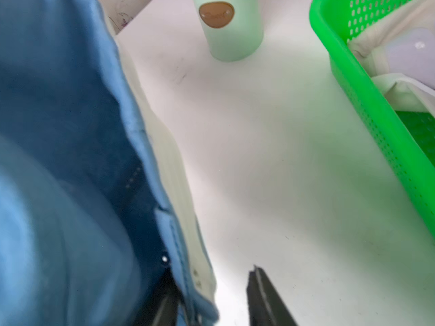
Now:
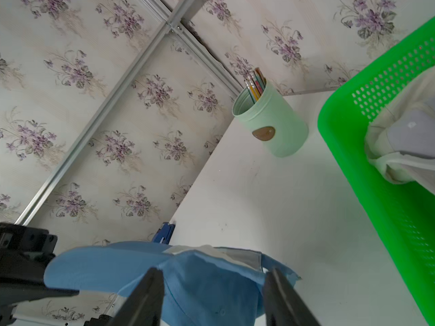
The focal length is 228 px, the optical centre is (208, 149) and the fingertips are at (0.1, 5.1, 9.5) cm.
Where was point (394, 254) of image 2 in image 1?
[430, 190]
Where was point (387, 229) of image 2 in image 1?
[420, 159]
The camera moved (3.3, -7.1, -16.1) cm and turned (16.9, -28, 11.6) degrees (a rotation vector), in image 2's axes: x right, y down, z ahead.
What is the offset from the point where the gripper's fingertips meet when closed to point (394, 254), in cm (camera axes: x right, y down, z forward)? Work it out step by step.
Same point in image 1: (430, 190)
Lens distortion: small
Corrected for the turn = (430, 190) rotated by (-16.9, 28, -11.6) degrees = (1054, 239)
Parallax in x = 1054 − 394 = 660 px
Pixels from centre = 1054 − 208 = 846 px
Depth = (focal length × move right − pixels from centre × move ahead) ÷ parallax = (228 × 3.3 − 846 × (-16.1)) ÷ 660 = (752.4 − (-13620.6)) ÷ 660 = 14373 ÷ 660 = 21.8 cm
Right of the camera ≈ 17.8 cm
Down from the camera ≈ 9.4 cm
From the fingertips = (right, down, depth) − fingertips = (17.8, 9.4, 21.8) − (0.1, 5.1, 9.5) = (17.7, 4.3, 12.3) cm
Would the fingertips close on that exact spot? no
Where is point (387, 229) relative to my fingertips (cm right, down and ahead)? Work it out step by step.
Same point in image 1: (420, 159)
Lens distortion: small
Corrected for the turn = (420, 159) rotated by (-16.9, 28, -11.6) degrees = (900, 164)
Parallax in x = 900 − 387 = 513 px
Pixels from centre = 900 − 208 = 692 px
Depth = (focal length × move right − pixels from centre × move ahead) ÷ parallax = (228 × 3.3 − 692 × (-16.1)) ÷ 513 = (752.4 − (-11141.2)) ÷ 513 = 11893.6 ÷ 513 = 23.2 cm
Right of the camera ≈ 18.3 cm
Down from the camera ≈ 7.6 cm
From the fingertips = (right, down, depth) − fingertips = (18.3, 7.6, 23.2) − (0.1, 5.1, 9.5) = (18.2, 2.5, 13.7) cm
Would the fingertips close on that exact spot? no
